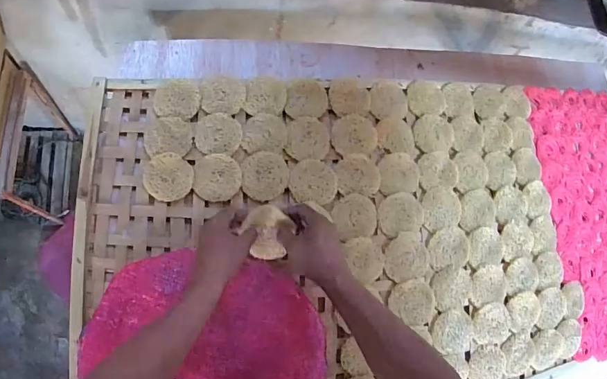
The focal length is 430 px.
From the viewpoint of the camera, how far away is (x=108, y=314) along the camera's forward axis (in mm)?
561

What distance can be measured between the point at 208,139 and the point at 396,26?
0.499 m

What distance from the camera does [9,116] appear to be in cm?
83.8

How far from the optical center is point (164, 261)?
589 millimetres

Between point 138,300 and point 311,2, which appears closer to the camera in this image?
point 138,300

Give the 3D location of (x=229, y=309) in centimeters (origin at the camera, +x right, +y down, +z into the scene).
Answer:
(-10.2, 17.6, 59.6)

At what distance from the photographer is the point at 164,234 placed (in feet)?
2.073

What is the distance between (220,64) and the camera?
73.5 cm

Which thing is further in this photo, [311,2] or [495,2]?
[495,2]

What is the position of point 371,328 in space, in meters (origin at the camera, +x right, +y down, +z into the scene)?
(0.082, 0.163, 0.475)

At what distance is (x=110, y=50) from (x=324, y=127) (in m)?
0.540

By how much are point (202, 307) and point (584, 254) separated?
72.2 cm

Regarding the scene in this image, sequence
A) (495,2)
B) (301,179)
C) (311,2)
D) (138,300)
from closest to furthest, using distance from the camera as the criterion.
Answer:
(138,300), (301,179), (311,2), (495,2)

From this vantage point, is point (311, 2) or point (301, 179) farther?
point (311, 2)

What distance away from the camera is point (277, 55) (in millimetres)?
764

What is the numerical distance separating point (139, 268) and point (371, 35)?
681mm

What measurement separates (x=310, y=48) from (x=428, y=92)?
242 mm

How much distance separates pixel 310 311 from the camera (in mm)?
620

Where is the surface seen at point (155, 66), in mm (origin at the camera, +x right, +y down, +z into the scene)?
(-266, -221, 715)

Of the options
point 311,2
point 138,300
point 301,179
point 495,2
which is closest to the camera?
point 138,300

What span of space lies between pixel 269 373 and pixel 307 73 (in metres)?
0.512

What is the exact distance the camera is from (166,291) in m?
0.573

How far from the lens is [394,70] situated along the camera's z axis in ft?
2.578
